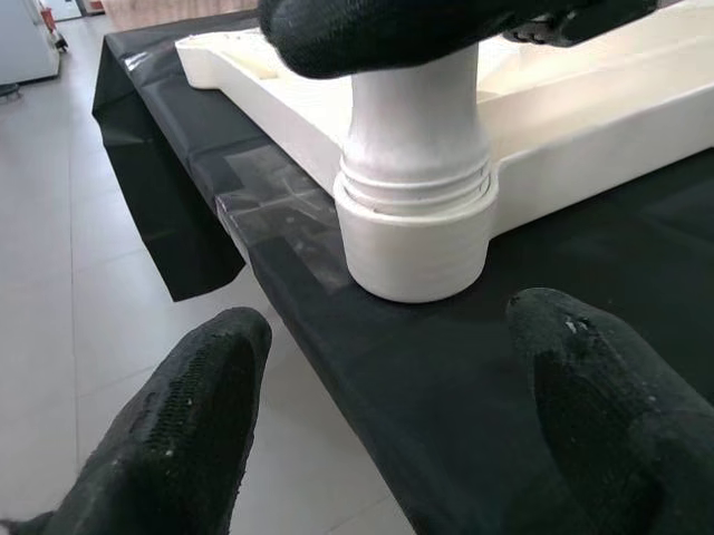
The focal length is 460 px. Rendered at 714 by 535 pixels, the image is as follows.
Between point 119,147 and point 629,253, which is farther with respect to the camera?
point 119,147

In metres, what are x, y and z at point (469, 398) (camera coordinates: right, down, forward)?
(0.034, 0.041, 0.145)

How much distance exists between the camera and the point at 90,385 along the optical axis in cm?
93.4

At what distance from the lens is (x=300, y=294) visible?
7.55 inches

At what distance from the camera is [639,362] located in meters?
0.07

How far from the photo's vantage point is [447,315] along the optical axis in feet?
0.57

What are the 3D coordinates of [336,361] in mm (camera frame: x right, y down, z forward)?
(-10, 33, 162)

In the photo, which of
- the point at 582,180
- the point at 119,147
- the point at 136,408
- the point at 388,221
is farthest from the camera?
the point at 119,147

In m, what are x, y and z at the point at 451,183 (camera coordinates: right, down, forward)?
(0.029, -0.028, 0.147)

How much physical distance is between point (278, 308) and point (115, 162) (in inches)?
25.06

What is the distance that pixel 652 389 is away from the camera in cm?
6.2

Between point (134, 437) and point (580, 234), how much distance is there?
0.643ft

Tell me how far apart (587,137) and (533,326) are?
138 millimetres

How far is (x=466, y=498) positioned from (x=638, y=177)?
19.9 cm

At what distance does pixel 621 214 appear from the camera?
8.38 inches

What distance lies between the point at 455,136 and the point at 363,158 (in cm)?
3.1

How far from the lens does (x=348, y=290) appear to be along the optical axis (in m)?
0.19

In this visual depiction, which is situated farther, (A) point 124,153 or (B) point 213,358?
(A) point 124,153

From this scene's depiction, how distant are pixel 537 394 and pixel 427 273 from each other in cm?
8.7

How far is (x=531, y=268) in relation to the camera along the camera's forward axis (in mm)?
189

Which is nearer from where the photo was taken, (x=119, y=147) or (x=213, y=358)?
(x=213, y=358)

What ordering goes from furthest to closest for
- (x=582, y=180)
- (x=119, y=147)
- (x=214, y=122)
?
(x=119, y=147) > (x=214, y=122) > (x=582, y=180)

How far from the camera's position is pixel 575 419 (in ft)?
0.24
